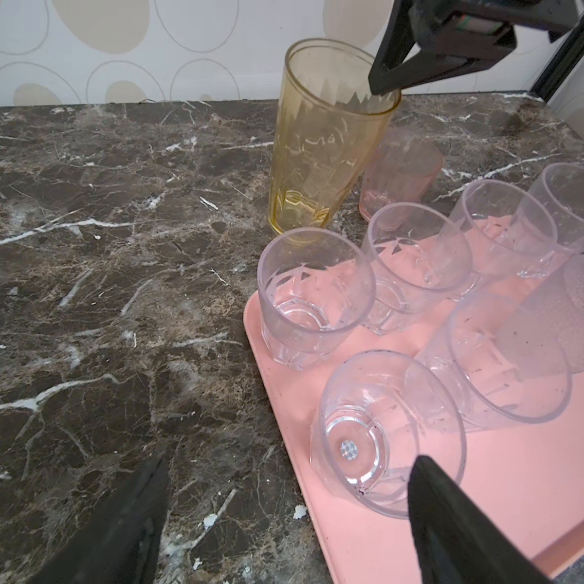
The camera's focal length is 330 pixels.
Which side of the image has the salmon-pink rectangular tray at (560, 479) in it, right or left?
Right
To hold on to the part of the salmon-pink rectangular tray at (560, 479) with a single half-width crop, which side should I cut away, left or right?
Left
